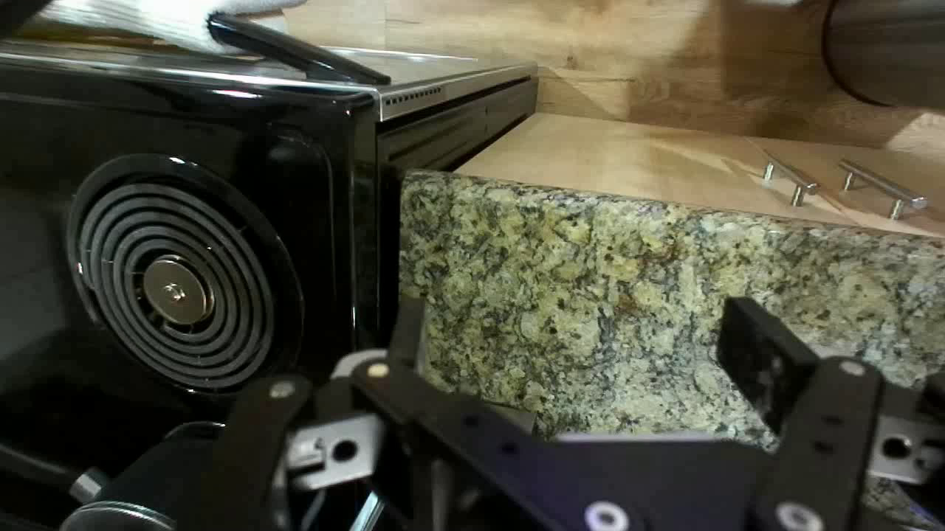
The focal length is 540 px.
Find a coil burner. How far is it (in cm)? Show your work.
Pixel: (178, 287)
Edges: (127, 184), (232, 387)
Size in pixels = √((232 - 127)² + (387 - 184)²) = 229 px
True size ≈ 18.7 cm
Depth = focal length × true size / size in pixels = 540 × 18.7 / 229 = 44.1 cm
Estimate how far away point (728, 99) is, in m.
1.138
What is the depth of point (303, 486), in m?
0.110
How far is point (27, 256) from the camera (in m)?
0.481
